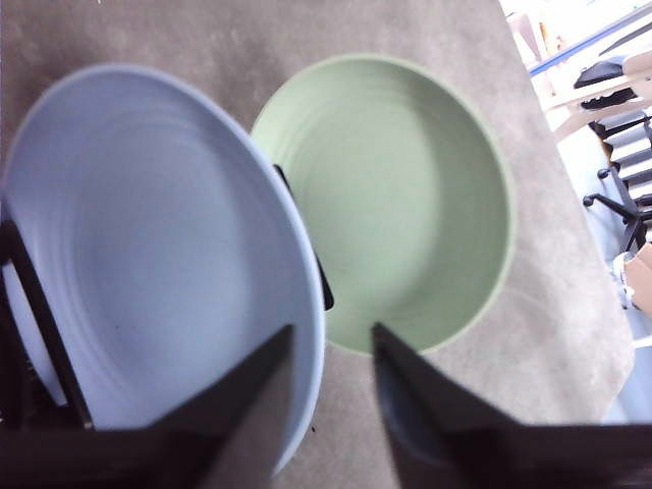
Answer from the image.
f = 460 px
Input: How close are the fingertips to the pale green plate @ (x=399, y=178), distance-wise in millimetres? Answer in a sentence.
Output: The gap between the jaw tips and the pale green plate is about 197 millimetres.
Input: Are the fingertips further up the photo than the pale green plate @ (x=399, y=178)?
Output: No.
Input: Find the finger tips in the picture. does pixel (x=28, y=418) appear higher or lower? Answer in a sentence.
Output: Pixel (x=28, y=418) is lower in the picture.
